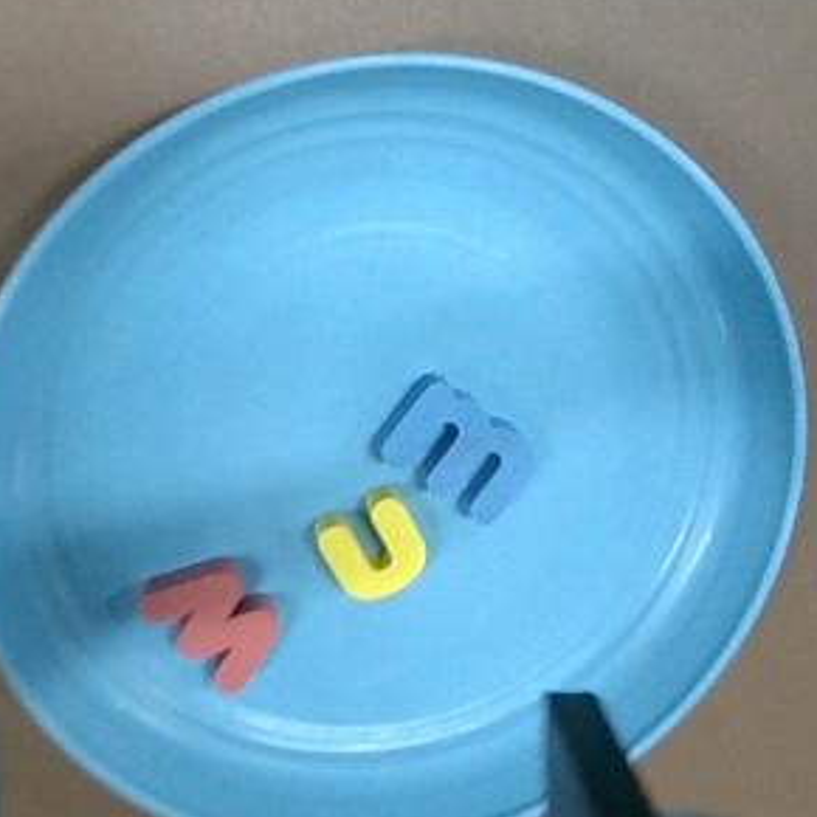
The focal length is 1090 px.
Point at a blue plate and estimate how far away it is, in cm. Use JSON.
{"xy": [331, 235], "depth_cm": 25.0}
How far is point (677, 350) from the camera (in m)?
0.26
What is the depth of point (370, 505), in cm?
26.7
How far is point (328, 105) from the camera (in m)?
0.23
